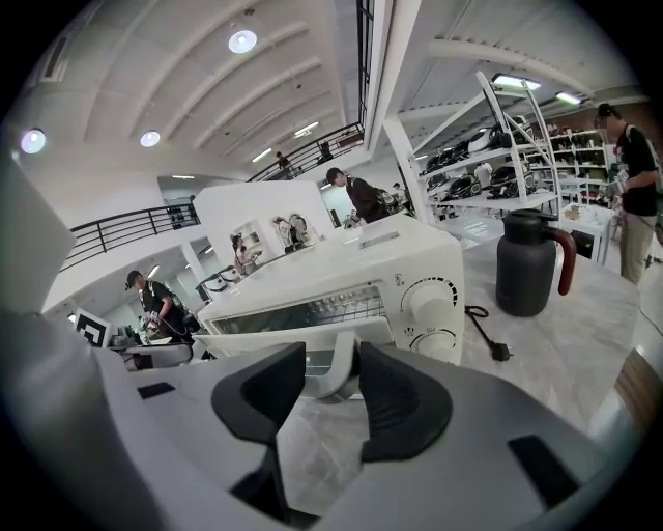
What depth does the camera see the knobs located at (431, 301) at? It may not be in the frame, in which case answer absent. 0.12 m.
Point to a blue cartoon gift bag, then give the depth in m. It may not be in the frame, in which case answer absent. absent
